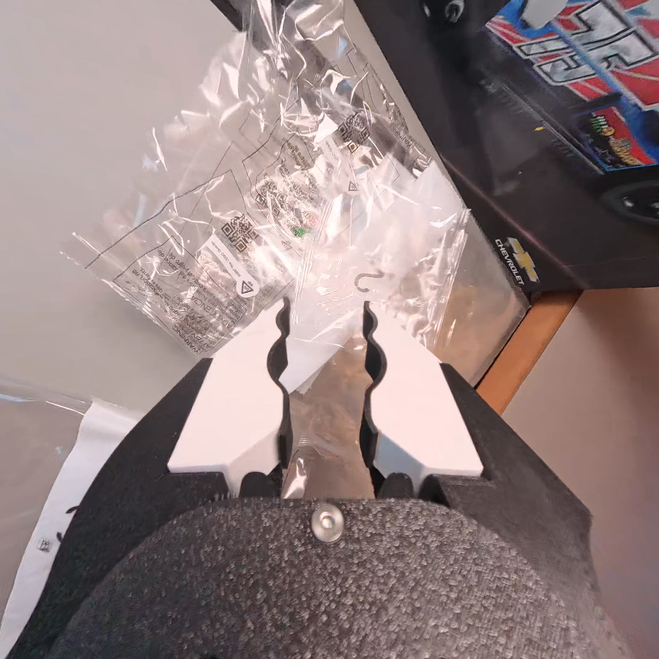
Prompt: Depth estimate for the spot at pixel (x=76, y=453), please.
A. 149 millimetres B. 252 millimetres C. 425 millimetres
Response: A

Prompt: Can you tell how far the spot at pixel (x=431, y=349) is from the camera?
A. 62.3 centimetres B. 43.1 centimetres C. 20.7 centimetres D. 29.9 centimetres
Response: C

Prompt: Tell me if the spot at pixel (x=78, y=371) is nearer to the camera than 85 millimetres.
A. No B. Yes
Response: A

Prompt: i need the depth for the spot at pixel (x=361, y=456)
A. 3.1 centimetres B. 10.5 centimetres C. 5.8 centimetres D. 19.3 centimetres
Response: D

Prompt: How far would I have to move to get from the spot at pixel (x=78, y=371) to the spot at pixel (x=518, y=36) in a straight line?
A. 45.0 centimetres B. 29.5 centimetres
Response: B

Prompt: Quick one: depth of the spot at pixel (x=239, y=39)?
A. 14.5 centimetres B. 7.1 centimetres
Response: A

